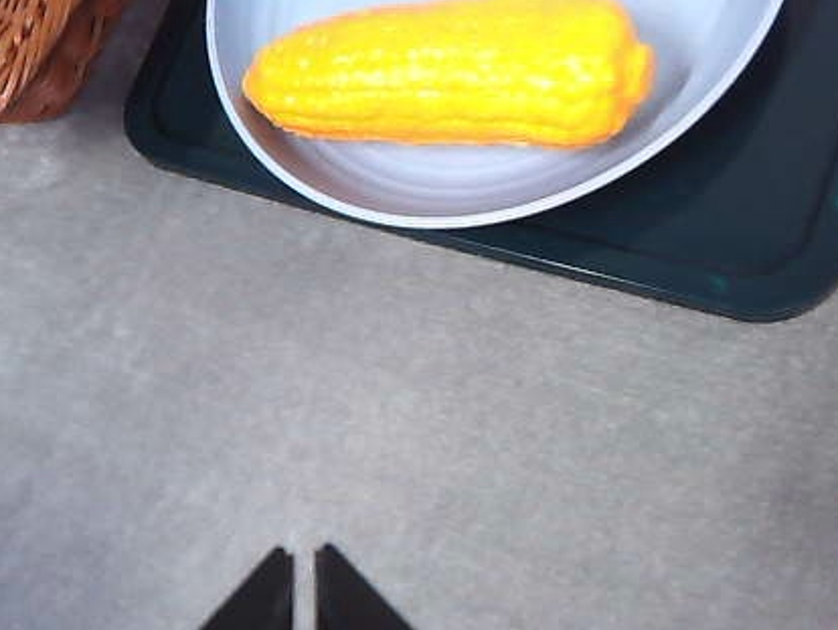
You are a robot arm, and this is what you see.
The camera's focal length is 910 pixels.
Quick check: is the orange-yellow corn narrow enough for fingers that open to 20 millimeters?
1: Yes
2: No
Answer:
2
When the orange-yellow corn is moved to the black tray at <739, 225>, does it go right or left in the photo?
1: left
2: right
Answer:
2
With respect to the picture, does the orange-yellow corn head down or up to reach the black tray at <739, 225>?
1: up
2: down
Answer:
2
